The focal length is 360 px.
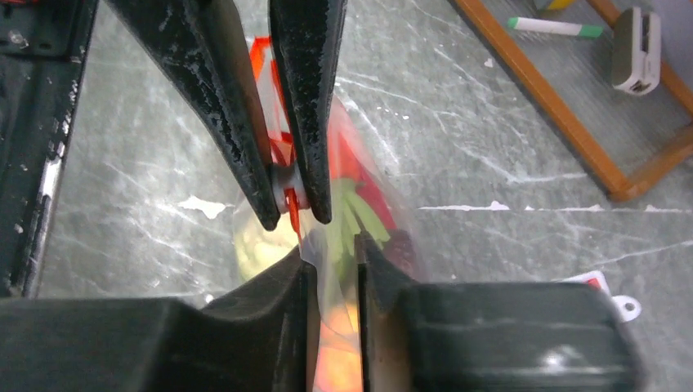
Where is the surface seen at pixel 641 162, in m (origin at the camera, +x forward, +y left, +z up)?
(0.414, -0.340, 0.038)

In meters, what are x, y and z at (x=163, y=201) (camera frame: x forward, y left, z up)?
(0.321, 0.173, -0.006)

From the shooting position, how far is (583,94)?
417 millimetres

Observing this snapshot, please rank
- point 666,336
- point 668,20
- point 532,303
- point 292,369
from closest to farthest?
1. point 532,303
2. point 292,369
3. point 666,336
4. point 668,20

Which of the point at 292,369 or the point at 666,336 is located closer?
the point at 292,369

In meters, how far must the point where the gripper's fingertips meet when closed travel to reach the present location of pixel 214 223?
0.212

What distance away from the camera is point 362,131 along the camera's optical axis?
37.3cm

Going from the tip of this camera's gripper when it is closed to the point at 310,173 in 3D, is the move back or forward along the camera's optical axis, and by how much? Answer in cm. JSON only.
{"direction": "back", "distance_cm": 5.7}

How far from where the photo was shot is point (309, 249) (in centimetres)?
11.5

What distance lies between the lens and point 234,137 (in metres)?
0.081

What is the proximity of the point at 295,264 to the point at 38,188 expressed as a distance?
0.331 meters

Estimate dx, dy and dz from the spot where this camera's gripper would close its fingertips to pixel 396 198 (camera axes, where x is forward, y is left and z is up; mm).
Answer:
(209, -50, 14)

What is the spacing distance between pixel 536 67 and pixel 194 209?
0.416 metres

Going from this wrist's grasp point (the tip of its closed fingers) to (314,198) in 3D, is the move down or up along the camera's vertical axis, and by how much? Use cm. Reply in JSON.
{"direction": "up", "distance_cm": 1.8}

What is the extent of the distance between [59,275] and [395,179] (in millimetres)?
308

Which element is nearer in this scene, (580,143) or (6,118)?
(6,118)

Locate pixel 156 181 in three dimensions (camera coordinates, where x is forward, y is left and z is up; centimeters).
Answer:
(32.5, 18.1, 1.2)

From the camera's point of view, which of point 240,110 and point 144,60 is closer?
point 240,110

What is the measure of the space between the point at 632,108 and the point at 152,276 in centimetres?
55.4

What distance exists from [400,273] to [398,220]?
0.856 feet

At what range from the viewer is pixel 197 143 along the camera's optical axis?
0.341 meters

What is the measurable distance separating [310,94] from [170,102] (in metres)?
0.327

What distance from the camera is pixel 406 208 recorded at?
35.7 cm

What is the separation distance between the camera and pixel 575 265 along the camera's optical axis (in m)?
0.370

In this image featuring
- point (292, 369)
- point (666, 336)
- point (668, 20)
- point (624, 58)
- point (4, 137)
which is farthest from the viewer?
point (668, 20)

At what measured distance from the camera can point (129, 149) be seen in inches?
12.93

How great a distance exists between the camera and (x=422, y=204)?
0.361m
